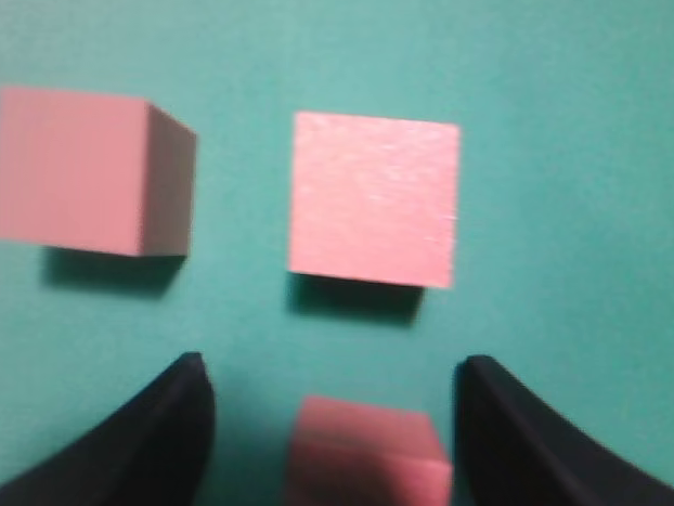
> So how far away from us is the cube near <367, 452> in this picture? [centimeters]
9.8 centimeters from the camera.
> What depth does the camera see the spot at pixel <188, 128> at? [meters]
Close to 0.120 meters.
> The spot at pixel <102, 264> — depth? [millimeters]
Looks like 130 millimeters.
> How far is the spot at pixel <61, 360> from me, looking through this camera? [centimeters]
Estimated at 13.0 centimeters.
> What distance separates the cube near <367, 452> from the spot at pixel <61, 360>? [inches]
Straight line: 3.1 inches.
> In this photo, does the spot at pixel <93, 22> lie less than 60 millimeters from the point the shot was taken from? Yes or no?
no
